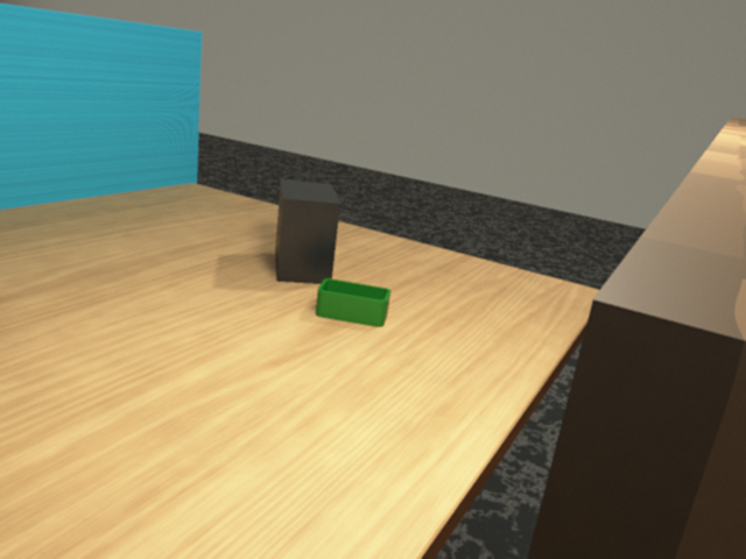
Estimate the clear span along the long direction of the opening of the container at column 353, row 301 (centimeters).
About 8.0 cm
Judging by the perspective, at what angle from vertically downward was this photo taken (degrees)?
About 71°
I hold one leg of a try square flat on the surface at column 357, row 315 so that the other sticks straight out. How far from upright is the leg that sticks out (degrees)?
About 90°
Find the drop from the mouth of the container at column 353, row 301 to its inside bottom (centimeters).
About 3.1 cm
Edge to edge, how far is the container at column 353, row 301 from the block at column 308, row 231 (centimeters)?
About 7.2 cm
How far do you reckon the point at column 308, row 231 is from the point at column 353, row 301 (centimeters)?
About 15.2 cm
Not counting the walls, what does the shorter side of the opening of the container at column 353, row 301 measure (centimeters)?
About 4.4 cm
